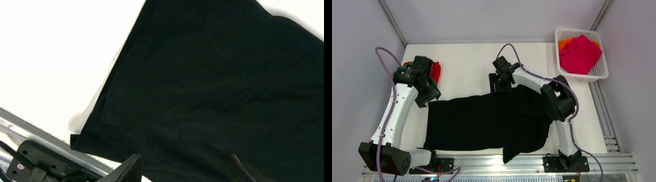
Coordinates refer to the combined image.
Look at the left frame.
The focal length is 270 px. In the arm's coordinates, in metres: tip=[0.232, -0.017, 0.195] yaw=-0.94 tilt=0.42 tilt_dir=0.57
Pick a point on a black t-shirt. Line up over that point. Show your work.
Black t-shirt: pixel (245, 86)
Spot straight below the gripper: (181, 77)
Gap right in the picture ≈ 0.075 m
Gap up in the picture ≈ -0.013 m
Picture right, in the arm's axes = (cos(yaw), sin(yaw)) = (cos(-0.94), sin(-0.94)) = (0.590, -0.808)
Picture up, in the arm's axes = (-sin(yaw), cos(yaw)) = (0.808, 0.590)
Move = gap right × picture right + gap up × picture up = 0.075 × (0.590, -0.808) + (-0.013) × (0.808, 0.590) = (0.034, -0.068) m
Goal = tip + move = (0.232, -0.017) + (0.034, -0.068) = (0.266, -0.085) m
Length of the move = √(0.034² + (-0.068)²) = 0.076 m
Already lined up (within 0.02 m)? 0.076 ≥ 0.02, so no
